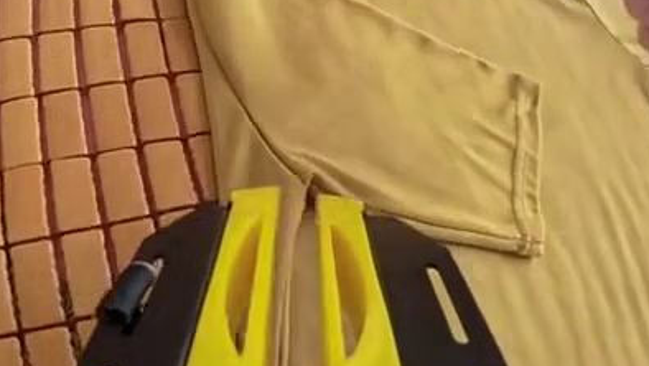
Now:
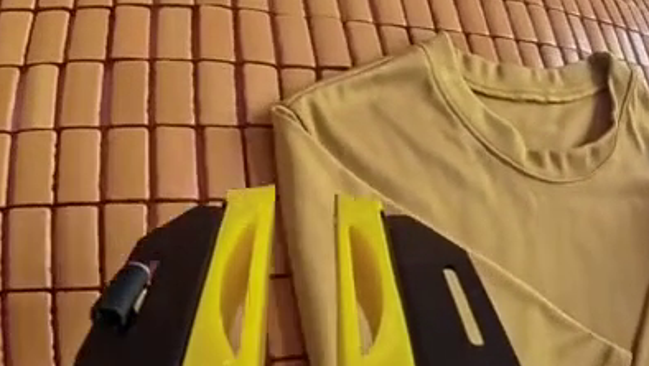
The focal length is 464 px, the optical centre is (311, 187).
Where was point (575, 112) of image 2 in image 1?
out of view
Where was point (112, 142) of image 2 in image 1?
out of view
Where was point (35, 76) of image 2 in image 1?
out of view
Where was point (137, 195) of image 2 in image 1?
out of view
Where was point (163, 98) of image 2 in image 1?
out of view
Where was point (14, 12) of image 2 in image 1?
out of view
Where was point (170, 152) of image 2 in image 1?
out of view
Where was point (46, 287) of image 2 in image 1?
out of view
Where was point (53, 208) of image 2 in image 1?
out of view
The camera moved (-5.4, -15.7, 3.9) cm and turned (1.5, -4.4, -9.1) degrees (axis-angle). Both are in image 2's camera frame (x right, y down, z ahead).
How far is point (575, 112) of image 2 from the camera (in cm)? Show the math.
Match in image 1: out of view, so can't triangulate
Depth by eye ~ 34.6 cm
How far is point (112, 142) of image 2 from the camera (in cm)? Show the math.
Match in image 1: out of view, so can't triangulate
Depth by eye ~ 23.8 cm
